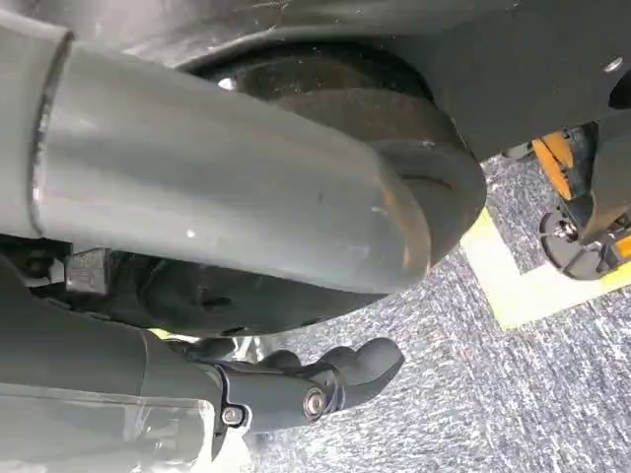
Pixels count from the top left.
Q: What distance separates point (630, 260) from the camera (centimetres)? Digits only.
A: 33.3
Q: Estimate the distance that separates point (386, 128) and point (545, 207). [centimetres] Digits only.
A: 36.1
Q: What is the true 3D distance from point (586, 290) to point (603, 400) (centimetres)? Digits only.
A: 8.6
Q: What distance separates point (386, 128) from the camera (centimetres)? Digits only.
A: 8.1
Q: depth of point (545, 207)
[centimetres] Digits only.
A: 39.0
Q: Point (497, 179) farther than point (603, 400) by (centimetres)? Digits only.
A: 7.4
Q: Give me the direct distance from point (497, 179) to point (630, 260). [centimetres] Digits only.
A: 13.0
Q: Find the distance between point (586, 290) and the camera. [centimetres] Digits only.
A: 36.3
